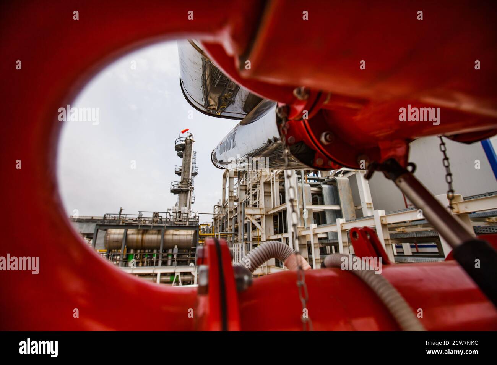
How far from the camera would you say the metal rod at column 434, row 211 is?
0.545 meters
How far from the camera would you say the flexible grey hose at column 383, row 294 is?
0.525 meters
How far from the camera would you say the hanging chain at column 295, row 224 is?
0.535 meters
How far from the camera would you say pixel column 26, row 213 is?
0.425 meters
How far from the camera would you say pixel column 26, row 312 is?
0.426 meters
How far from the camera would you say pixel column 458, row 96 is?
0.409 meters
